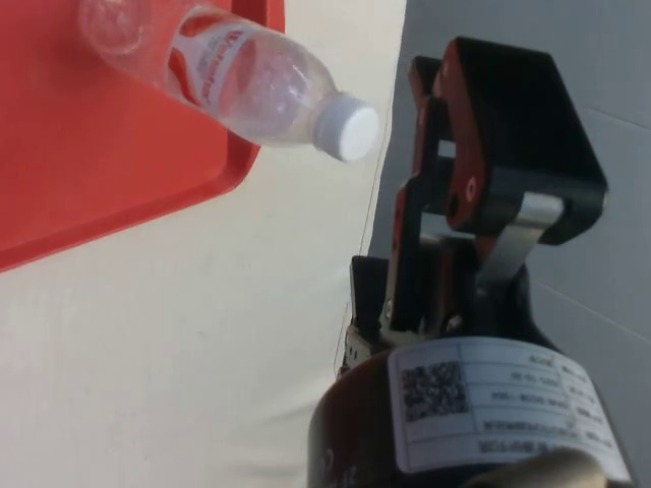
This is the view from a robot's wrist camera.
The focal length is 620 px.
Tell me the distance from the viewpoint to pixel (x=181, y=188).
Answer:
The camera is 54.9 cm from pixel (x=181, y=188).
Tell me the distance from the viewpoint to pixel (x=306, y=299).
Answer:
The camera is 79.4 cm from pixel (x=306, y=299).
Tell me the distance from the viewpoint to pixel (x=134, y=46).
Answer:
The camera is 38.8 cm from pixel (x=134, y=46).
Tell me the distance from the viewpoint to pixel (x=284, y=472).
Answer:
The camera is 97.6 cm from pixel (x=284, y=472).
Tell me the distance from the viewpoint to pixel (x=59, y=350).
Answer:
The camera is 53.6 cm from pixel (x=59, y=350).
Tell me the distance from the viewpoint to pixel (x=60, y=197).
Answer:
The camera is 46.6 cm from pixel (x=60, y=197).
